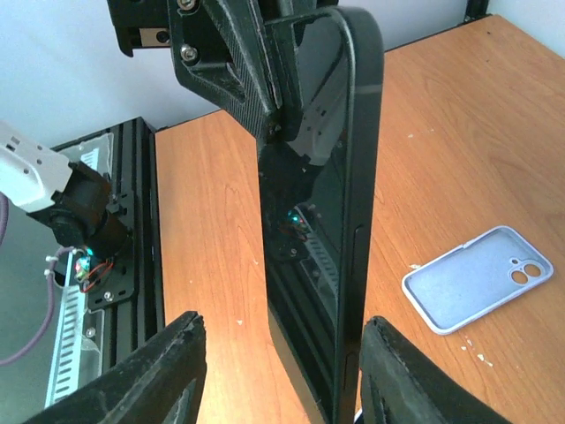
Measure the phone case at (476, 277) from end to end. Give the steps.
Physical size ≈ 15.5 cm
Opposite edges: (416, 310), (534, 246)
Size in the image = √((534 - 416)² + (310 - 246)²) = 134 px
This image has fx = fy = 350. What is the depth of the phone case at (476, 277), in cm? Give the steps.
Distance = focal length · physical size / size in the image = 350 · 15.5 / 134 = 40.5 cm
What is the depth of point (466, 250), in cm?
41.1
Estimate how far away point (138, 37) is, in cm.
15.7
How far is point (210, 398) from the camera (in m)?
0.38
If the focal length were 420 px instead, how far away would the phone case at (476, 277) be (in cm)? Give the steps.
Distance = focal length · physical size / size in the image = 420 · 15.5 / 134 = 48.6 cm
